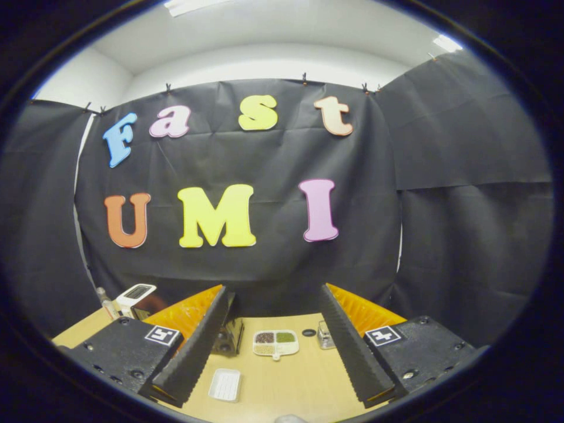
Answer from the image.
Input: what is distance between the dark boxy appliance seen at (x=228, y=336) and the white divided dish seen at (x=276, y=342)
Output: Approx. 190 mm
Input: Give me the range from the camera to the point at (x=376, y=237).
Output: Approx. 841 mm
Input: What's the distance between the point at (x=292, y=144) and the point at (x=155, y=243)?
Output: Approx. 832 mm
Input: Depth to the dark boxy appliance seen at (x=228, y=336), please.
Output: Approx. 421 mm
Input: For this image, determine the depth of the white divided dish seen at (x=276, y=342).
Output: Approx. 508 mm
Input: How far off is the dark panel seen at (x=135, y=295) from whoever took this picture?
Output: Approx. 518 mm
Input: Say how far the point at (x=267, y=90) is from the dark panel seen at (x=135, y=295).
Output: Approx. 1319 mm
